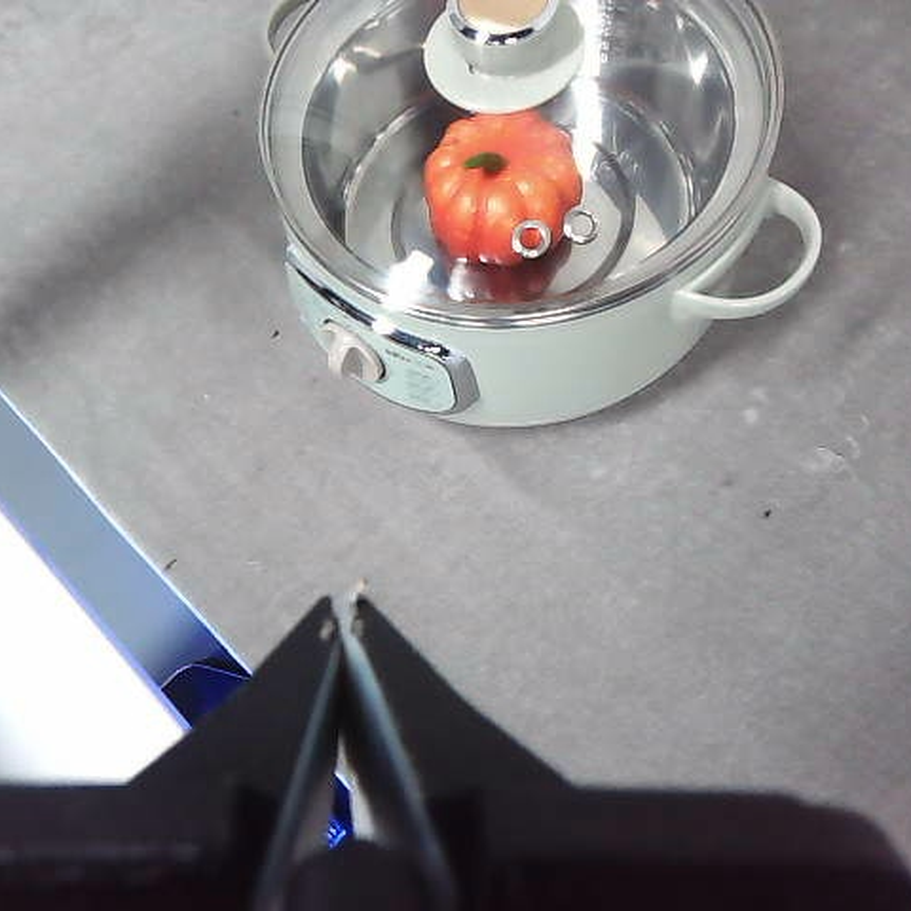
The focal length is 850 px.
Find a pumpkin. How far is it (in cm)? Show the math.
Location: (503, 186)
Edges: (426, 195), (581, 184)
Span in the image = √((581 − 426)² + (195 − 184)²) = 155 px
Actual span ≈ 7.9 cm
Depth = focal length × actual span ÷ span in the image = 850 × 7.9 ÷ 155 = 43.3 cm
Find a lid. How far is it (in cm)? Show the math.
Location: (519, 145)
Edges: (266, 163), (765, 163)
Span in the image = 765 − 266 = 499 px
Actual span ≈ 22.9 cm
Depth = focal length × actual span ÷ span in the image = 850 × 22.9 ÷ 499 = 39.0 cm
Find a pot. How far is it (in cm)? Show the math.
Location: (557, 361)
Edges: (281, 214), (817, 214)
Span in the image = 817 − 281 = 536 px
Actual span ≈ 23.9 cm
Depth = focal length × actual span ÷ span in the image = 850 × 23.9 ÷ 536 = 37.9 cm
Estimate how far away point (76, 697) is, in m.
0.488
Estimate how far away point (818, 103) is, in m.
0.527
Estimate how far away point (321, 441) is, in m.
0.511
